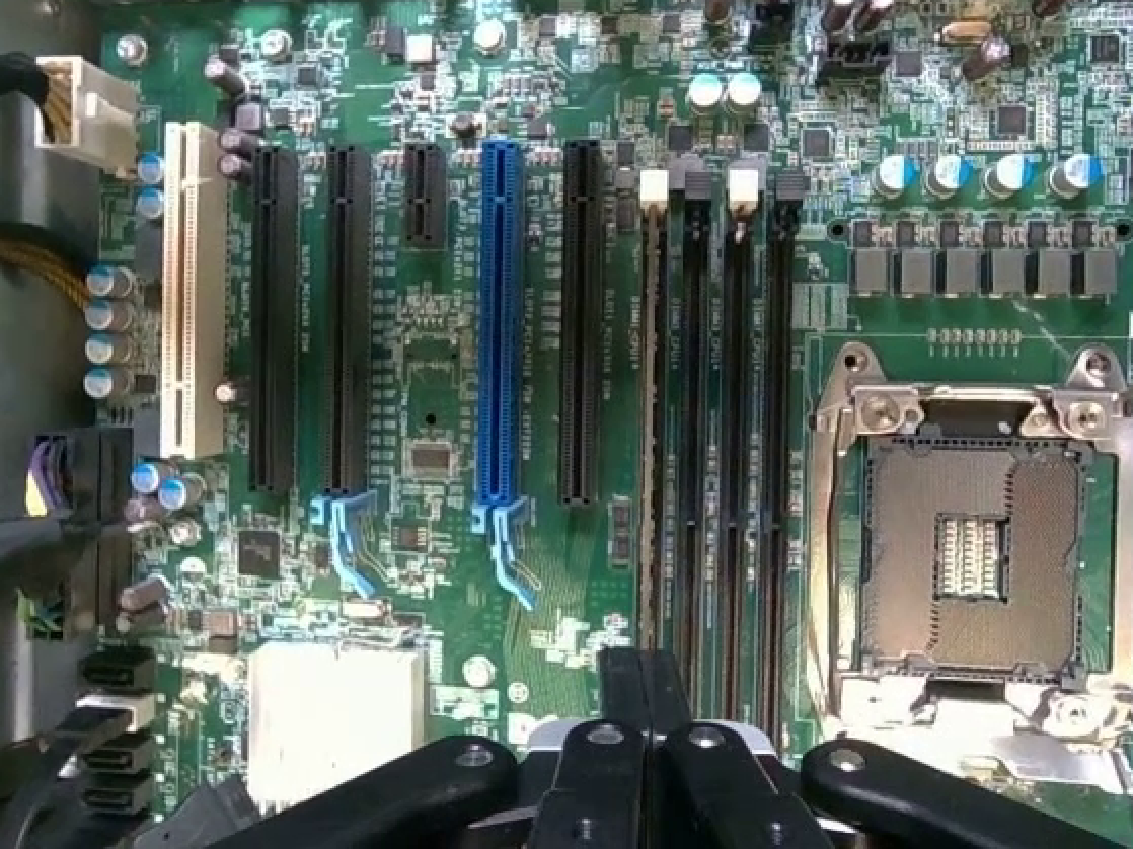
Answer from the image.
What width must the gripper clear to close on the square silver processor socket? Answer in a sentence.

The square silver processor socket is roughly 47 mm across.

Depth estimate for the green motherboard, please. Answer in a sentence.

Relative to the camera, the green motherboard sits at a depth of 210 mm.

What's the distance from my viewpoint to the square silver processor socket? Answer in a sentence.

The scene depth at the square silver processor socket is 193 mm.

